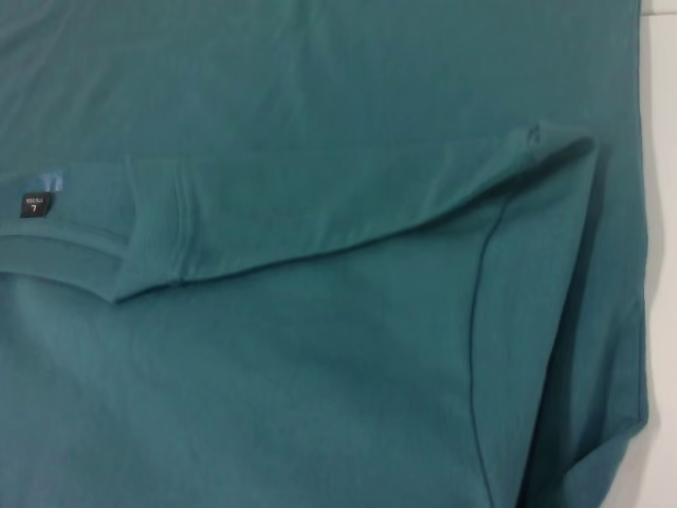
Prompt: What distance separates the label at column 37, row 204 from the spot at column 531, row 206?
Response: 256 millimeters

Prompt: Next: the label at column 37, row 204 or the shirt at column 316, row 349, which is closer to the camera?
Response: The shirt

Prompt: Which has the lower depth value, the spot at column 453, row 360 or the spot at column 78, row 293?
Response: The spot at column 453, row 360

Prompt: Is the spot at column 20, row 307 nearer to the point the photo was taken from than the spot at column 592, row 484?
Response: No

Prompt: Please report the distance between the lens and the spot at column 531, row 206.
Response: 260 millimeters

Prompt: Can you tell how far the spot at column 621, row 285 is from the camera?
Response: 234 millimeters

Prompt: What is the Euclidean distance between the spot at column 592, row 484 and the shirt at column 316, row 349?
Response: 106 millimeters

